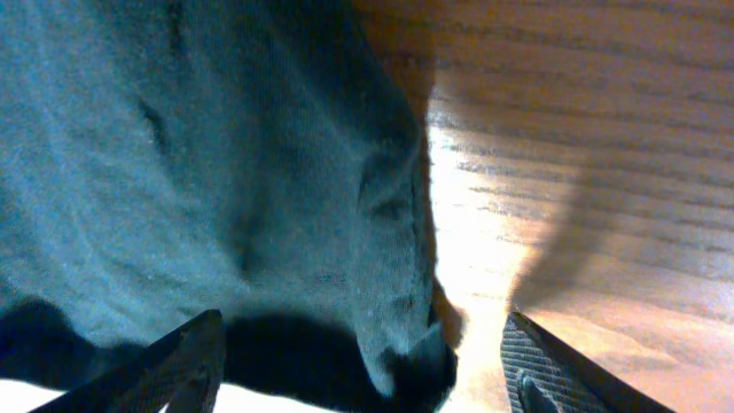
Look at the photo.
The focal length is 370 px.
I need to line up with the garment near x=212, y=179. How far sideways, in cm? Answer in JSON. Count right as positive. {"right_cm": -3.4}
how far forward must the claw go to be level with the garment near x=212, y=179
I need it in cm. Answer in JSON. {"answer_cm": 0.6}
